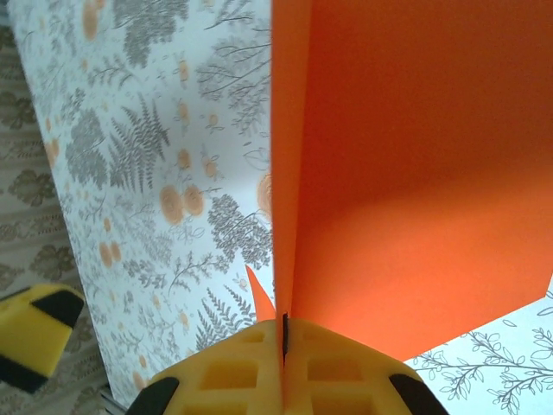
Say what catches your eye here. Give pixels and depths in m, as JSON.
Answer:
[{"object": "orange paper", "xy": [415, 173], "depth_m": 0.169}]

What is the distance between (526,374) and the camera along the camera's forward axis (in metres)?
0.165

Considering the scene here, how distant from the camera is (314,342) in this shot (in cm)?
7.6

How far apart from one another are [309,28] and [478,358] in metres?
0.197

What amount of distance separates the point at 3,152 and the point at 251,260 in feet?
1.807

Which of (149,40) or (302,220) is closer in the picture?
(302,220)

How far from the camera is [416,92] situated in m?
0.164

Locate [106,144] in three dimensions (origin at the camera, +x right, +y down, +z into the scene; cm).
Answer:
(-21.4, -7.8, 41.7)

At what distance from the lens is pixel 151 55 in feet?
1.038

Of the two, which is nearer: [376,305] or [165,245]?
[376,305]

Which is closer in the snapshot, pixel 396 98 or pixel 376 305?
pixel 396 98

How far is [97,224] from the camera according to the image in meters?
0.489

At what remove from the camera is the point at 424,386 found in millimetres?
59

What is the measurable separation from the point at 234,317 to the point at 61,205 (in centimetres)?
43.9

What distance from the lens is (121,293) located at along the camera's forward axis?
483 millimetres

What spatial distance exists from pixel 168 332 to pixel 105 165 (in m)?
0.225

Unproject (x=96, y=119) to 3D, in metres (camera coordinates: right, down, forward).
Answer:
(-0.230, -0.110, 0.421)

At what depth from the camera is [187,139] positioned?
305 mm
